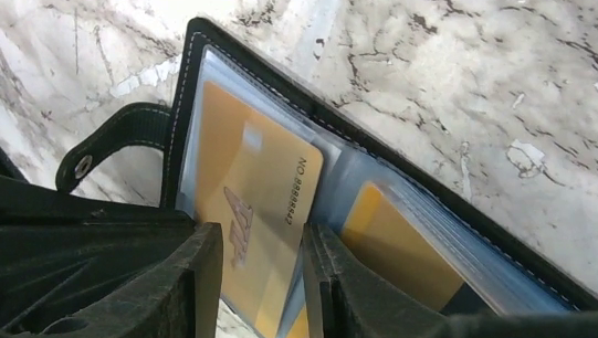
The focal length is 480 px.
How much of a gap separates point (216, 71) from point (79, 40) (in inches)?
3.83

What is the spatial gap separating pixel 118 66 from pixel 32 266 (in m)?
0.094

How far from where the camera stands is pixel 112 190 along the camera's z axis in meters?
0.245

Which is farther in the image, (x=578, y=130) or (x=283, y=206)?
(x=283, y=206)

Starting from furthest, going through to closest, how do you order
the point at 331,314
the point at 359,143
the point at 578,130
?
the point at 359,143 > the point at 578,130 > the point at 331,314

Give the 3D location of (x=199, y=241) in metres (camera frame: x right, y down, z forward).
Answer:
(-0.026, 0.019, 0.122)

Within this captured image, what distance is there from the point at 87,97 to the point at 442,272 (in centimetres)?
18.7

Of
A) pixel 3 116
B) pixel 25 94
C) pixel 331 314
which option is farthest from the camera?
pixel 3 116

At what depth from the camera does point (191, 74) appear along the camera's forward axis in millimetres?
167

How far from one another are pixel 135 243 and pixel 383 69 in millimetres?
105

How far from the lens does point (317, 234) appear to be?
0.130 m

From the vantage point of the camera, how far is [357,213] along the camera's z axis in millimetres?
132

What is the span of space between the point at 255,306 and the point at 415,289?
7.3 cm

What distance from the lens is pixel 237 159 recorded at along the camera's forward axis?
16.1 centimetres

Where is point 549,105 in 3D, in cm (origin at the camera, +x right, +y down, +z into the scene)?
(5.3, -1.3, 10.2)

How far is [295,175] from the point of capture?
0.476 ft

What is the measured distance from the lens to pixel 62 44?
0.228 meters

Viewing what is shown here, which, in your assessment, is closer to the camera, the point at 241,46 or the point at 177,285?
the point at 177,285

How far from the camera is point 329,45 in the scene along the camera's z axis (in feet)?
0.434

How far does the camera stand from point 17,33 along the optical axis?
0.841 ft

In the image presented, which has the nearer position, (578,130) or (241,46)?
(578,130)

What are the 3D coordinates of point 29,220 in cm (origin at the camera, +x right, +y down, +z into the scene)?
(-8.9, 1.7, 15.4)

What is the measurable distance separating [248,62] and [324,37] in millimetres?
30
